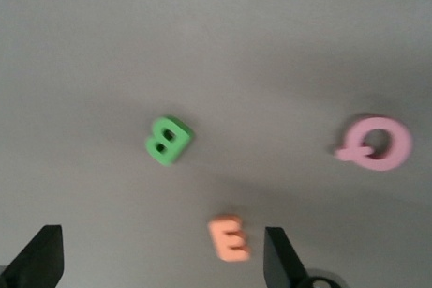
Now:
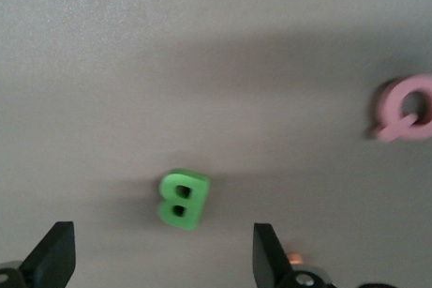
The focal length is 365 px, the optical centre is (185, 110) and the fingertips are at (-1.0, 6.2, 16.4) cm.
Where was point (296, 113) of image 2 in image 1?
[280, 109]
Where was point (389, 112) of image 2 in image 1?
[352, 137]
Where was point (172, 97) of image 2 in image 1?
[188, 60]
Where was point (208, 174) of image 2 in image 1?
[194, 130]
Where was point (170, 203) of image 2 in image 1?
[155, 139]
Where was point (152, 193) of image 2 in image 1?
[145, 125]
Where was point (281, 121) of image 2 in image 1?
[266, 111]
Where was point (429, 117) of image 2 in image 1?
[383, 155]
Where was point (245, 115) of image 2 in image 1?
[239, 96]
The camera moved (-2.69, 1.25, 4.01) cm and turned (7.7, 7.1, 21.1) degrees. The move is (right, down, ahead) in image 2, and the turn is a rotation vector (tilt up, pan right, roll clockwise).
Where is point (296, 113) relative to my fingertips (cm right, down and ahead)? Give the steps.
Match in image 1: (280, 109)
Lens distortion: small
Without the rotation = (280, 109) rotated by (-7.7, -7.1, -21.1) degrees = (236, 131)
Parallax in x = 236 - 296 = -60 px
Pixels from centre = 236 - 185 = 51 px
Depth = (focal length * move right - pixels from centre * move ahead) / parallax = (365 * (-2.69) - 51 * 4.01) / (-60) = (-981.85 - 204.51) / (-60) = -1186.36 / (-60) = 19.8 cm
Right of the camera = (x - centre x) * depth / focal length = (296 - 185) * 19.8 / 365 = 6.0 cm
Down from the camera = (y - centre y) * depth / focal length = (113 - 110) * 19.8 / 365 = 0.2 cm
From the fingertips = (right, down, depth) - fingertips = (6.0, 0.2, 19.8) - (-1.0, 6.2, 16.4) = (7.0, -6.0, 3.4) cm
Between the fingers? no
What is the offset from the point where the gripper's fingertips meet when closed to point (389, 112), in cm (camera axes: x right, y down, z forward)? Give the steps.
Match in image 1: (352, 137)
Lens distortion: small
Without the rotation = (352, 137) rotated by (-7.7, -7.1, -21.1) degrees = (309, 132)
Parallax in x = 309 - 389 = -80 px
Pixels from centre = 309 - 185 = 124 px
Depth = (focal length * move right - pixels from centre * move ahead) / parallax = (365 * (-2.69) - 124 * 4.01) / (-80) = (-981.85 - 497.24) / (-80) = -1479.09 / (-80) = 18.5 cm
Right of the camera = (x - centre x) * depth / focal length = (389 - 185) * 18.5 / 365 = 10.3 cm
Down from the camera = (y - centre y) * depth / focal length = (112 - 110) * 18.5 / 365 = 0.1 cm
From the fingertips = (right, down, depth) - fingertips = (10.3, 0.1, 18.5) - (-1.0, 6.2, 16.4) = (11.3, -6.1, 2.1) cm
Between the fingers? no
